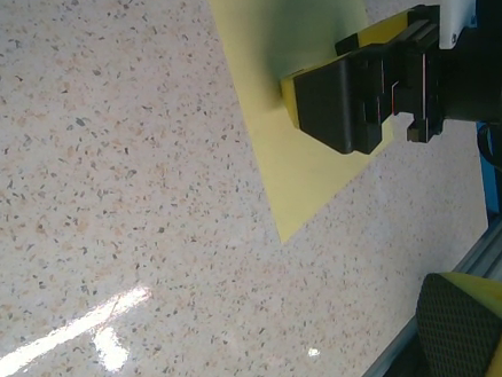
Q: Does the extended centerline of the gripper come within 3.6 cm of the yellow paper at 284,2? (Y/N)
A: N
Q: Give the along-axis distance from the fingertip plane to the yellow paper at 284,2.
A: Approx. 10.6 in.
